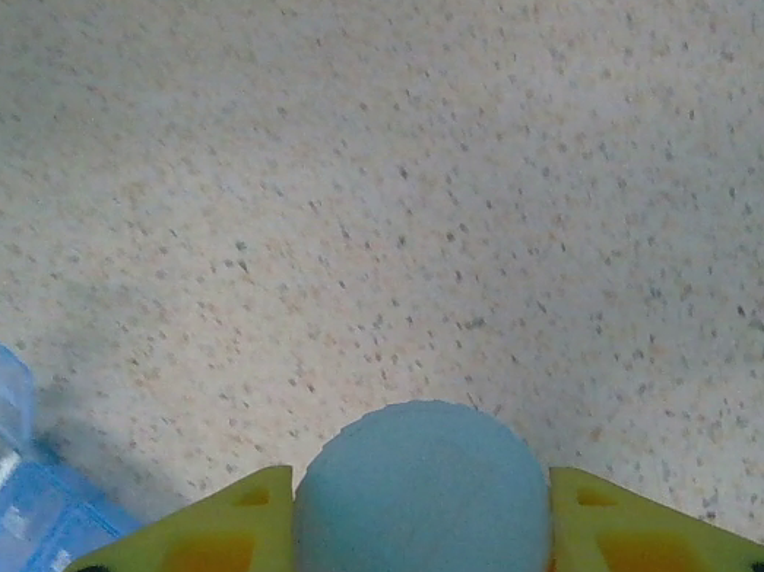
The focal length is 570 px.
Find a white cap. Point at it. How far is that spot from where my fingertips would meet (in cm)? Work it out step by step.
Where the fingertips would meet: pixel (426, 505), depth ≈ 9.3 cm
White cap: pixel (419, 514), depth ≈ 7.6 cm
Ahead = object depth - fingertip depth = 7.6 - 9.3 = -1.7 cm
Right of the fingertips ≈ -0.1 cm
Down from the fingertips ≈ -0.5 cm
Distance = √(ahead² + right² + down²) = √((-1.7)² + (-0.1)² + (-0.5)²) = 1.8 cm
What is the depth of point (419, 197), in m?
0.243
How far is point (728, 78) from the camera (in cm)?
23.7
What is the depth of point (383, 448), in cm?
8.2
